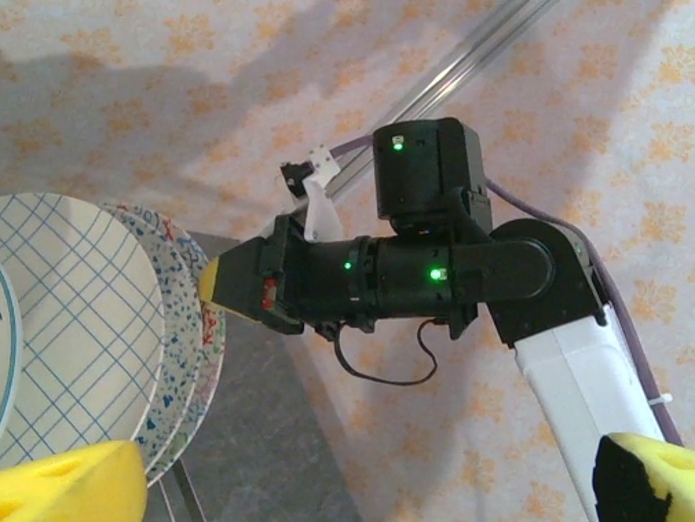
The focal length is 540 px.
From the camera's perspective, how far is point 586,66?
68.3cm

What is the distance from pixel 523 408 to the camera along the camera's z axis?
0.690m

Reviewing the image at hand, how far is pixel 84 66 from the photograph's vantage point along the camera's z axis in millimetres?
543

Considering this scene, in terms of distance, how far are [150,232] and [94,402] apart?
13.7 centimetres

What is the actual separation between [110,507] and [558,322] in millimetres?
266

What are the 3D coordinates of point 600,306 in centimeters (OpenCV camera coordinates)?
(14.2, 2.5, 29.8)

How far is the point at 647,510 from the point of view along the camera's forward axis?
7.5 centimetres

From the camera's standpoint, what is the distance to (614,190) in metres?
0.652

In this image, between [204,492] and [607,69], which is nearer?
[204,492]

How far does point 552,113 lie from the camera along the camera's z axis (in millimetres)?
703

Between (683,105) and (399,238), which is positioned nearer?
(399,238)

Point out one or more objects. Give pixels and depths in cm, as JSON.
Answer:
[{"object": "blue plaid plate", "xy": [72, 318], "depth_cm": 39.0}]

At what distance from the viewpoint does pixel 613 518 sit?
0.281 feet

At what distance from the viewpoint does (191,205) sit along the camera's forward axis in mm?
799

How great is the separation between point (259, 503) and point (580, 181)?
55.5 cm

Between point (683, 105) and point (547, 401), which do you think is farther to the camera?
point (683, 105)

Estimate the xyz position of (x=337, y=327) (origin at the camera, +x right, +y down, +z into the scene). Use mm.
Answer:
(-7, 50, 411)

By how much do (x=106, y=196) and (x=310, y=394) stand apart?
419mm
